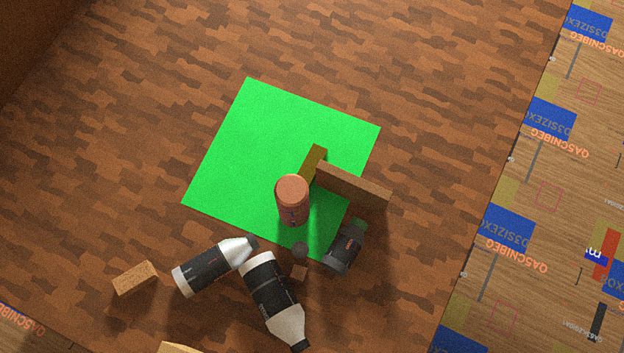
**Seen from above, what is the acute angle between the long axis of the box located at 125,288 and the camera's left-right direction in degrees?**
32

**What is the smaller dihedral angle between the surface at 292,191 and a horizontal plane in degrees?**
0

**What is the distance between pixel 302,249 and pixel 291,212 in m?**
0.09

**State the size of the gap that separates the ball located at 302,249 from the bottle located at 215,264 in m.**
0.05

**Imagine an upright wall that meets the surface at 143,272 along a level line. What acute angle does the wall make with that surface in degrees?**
90

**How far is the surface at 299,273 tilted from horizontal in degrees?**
0

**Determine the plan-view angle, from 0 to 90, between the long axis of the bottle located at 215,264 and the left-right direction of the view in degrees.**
31

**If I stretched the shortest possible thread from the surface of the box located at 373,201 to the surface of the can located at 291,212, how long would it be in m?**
0.04

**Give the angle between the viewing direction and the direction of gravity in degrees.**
19

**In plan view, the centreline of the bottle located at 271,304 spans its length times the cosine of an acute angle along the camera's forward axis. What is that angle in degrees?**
28

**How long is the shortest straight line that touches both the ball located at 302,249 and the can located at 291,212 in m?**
0.03

